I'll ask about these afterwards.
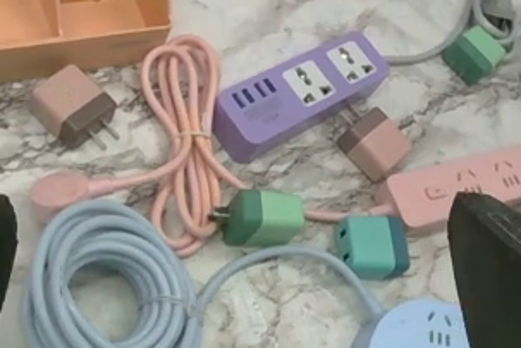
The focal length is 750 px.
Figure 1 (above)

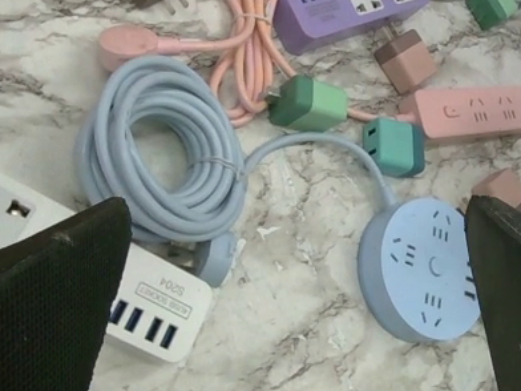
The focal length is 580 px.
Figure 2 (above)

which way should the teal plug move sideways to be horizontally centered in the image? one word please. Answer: Left
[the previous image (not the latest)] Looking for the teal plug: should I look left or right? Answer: Right
